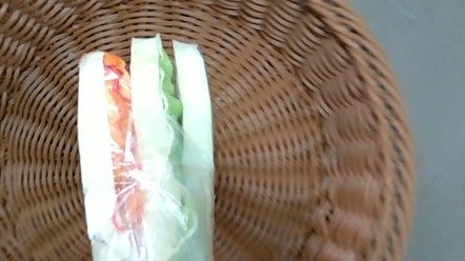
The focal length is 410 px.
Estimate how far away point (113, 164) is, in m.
0.135
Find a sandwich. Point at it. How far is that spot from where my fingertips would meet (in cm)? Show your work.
Where the fingertips would meet: at (157, 242), depth ≈ 16.3 cm
Sandwich: at (147, 188), depth ≈ 12.9 cm
Ahead = object depth - fingertip depth = 12.9 - 16.3 = -3.4 cm
Right of the fingertips ≈ 0.0 cm
Down from the fingertips ≈ -2.8 cm
Distance = sqrt(ahead^2 + right^2 + down^2) = sqrt((-3.4)^2 + 0.0^2 + (-2.8)^2) = 4.4 cm
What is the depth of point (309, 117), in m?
0.262
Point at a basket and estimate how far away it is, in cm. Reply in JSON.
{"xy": [300, 115], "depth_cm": 26.1}
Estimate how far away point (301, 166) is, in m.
0.263
